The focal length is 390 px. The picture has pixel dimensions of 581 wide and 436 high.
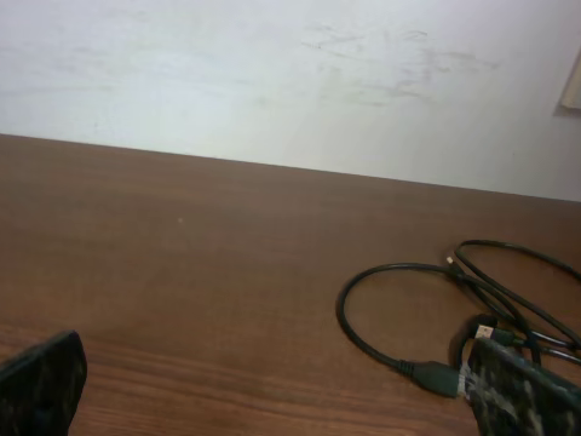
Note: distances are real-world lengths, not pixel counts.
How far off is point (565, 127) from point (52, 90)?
0.77m

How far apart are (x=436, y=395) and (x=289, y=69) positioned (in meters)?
0.45

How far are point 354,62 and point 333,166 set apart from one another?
156 millimetres

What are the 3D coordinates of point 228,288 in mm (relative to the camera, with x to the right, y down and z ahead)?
(-59, 66, 367)

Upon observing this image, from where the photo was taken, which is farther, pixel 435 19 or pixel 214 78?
pixel 214 78

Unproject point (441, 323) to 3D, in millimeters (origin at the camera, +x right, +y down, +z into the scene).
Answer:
(135, 95, 356)

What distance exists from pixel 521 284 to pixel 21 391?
459mm

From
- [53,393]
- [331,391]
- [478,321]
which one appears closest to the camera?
[53,393]

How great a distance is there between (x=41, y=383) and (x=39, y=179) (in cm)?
53.5

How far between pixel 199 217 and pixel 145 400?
0.25m

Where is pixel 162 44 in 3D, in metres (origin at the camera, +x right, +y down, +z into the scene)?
(-0.182, -0.247, 0.550)

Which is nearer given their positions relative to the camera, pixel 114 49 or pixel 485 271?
pixel 485 271

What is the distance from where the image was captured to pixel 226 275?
0.38 m

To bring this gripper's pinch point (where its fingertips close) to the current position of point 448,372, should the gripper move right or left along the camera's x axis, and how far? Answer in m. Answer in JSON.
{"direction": "right", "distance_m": 0.123}

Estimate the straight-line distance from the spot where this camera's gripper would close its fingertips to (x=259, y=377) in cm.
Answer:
21.1

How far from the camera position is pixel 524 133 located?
576 mm

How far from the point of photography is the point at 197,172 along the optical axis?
0.58 m

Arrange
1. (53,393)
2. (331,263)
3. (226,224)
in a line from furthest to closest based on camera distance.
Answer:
(226,224) > (331,263) > (53,393)

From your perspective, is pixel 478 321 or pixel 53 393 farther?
pixel 478 321

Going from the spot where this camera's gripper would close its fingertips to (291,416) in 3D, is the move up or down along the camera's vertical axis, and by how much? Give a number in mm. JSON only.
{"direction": "down", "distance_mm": 99}

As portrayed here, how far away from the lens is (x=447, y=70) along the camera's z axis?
1.776 feet

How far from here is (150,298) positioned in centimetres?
34.6

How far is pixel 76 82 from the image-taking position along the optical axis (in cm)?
58.5

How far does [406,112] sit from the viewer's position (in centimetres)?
57.3

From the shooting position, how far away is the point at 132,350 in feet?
0.97

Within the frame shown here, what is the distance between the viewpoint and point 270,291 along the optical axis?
370mm

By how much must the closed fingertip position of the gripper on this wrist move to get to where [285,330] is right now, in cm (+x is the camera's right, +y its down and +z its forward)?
(-0.2, 6.0, 23.6)
